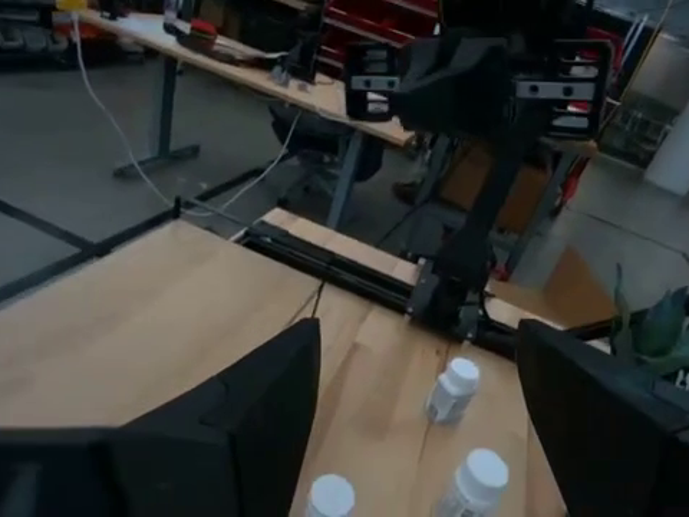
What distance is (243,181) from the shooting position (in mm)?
3036

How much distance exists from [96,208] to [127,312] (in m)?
2.205

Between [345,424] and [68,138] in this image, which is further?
[68,138]

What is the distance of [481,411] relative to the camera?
25.33 inches

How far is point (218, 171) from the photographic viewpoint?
10.074 ft

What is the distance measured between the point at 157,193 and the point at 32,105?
1.321 meters

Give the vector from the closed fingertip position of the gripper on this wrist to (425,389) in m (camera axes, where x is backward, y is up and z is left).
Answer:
(-0.545, -0.167, -0.097)

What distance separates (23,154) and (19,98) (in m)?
0.864

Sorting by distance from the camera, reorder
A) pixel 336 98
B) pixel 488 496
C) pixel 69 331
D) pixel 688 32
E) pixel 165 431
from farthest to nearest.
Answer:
pixel 688 32 → pixel 336 98 → pixel 488 496 → pixel 69 331 → pixel 165 431

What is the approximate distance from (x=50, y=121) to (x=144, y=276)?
3.208 m

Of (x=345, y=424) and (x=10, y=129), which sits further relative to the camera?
(x=10, y=129)

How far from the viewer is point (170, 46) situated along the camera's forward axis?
2.340 metres

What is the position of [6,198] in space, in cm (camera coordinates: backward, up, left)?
(-226.2, 27.4, 154.8)

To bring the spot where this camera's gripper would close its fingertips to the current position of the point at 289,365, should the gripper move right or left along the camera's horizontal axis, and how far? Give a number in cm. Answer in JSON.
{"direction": "left", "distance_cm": 2.9}

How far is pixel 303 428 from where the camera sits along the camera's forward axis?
9.1cm

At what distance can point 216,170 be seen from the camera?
10.031 ft

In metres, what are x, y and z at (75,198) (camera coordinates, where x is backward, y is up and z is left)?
(-2.395, 0.293, 1.317)

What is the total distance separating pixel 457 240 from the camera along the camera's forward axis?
0.706m

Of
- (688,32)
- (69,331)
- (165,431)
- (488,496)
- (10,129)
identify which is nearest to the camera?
(165,431)

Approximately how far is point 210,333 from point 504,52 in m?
0.331

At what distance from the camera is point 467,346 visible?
76.5 cm

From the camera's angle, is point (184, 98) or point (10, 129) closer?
point (10, 129)

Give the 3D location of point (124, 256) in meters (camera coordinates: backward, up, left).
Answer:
(-0.491, 0.002, 0.223)

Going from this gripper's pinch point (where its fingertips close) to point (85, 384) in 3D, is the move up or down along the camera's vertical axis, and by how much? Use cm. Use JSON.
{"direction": "down", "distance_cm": 7.3}

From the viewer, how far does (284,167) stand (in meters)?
3.399

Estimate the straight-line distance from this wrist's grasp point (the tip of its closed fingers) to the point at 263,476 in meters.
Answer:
0.051

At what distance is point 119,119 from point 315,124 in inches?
59.81
